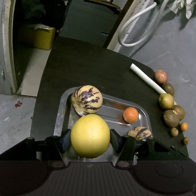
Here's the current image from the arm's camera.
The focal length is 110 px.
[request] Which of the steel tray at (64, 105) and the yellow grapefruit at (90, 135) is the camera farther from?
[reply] The steel tray.
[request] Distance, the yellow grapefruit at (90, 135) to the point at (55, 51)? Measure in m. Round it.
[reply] Approx. 0.27 meters.
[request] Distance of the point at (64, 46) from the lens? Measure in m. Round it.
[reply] Approx. 0.32 meters.
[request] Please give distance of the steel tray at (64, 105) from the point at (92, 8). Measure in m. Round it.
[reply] Approx. 0.94 meters.
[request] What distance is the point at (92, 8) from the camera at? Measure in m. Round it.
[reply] Approx. 0.73 meters.
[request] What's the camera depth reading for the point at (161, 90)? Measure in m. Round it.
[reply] Approx. 0.37 meters.
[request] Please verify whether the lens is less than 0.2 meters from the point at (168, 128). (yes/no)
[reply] No.
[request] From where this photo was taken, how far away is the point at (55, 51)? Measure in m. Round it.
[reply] Approx. 0.29 meters.
